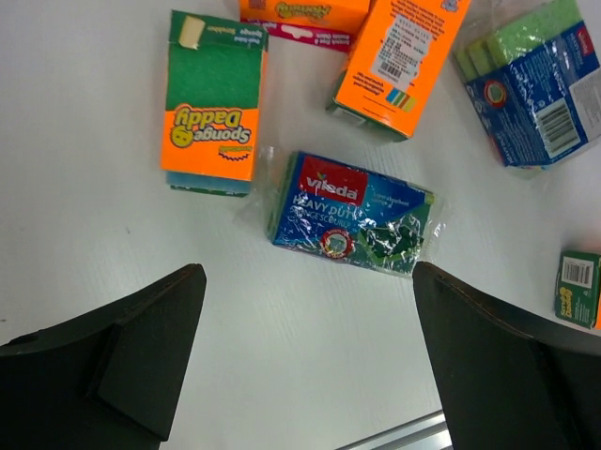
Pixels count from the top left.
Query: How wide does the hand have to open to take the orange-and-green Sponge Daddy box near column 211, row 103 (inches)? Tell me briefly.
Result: roughly 2.7 inches
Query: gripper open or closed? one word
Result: Open
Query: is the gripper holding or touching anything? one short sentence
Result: No, it isn't holding or touching anything.
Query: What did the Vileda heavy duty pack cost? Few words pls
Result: Can't tell from the photo.
